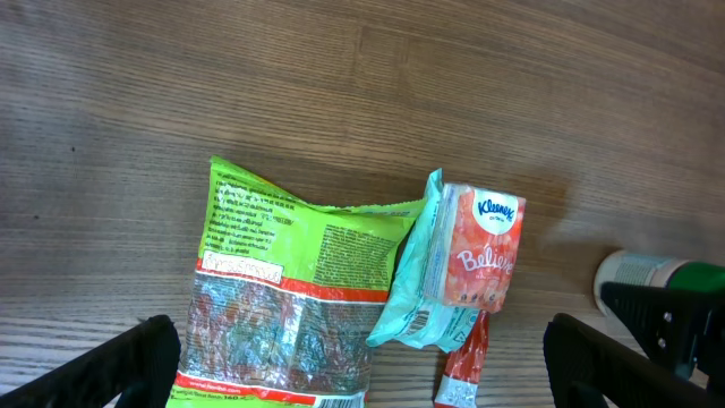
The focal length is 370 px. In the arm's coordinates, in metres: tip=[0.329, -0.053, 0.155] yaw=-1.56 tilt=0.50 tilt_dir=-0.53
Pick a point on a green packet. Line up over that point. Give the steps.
Green packet: at (292, 275)
Spot straight below the gripper: (302, 250)
Gap right in the image ≈ -0.006 m
Gap up in the image ≈ -0.016 m
Image right, in the arm's axes = (cos(yaw), sin(yaw)) = (cos(-1.56), sin(-1.56)) = (0.011, -1.000)
Image up, in the arm's axes = (-sin(yaw), cos(yaw)) = (1.000, 0.011)
Move = gap right * image right + gap up * image up = -0.006 * (0.011, -1.000) + (-0.016) * (1.000, 0.011) = (-0.016, 0.006) m
Target = tip + move = (0.329, -0.053) + (-0.016, 0.006) = (0.313, -0.047) m
Distance to move = sqrt((-0.016)^2 + 0.006^2) = 0.017 m
Lined up before moving (within 0.02 m)? 0.017 < 0.02, so yes
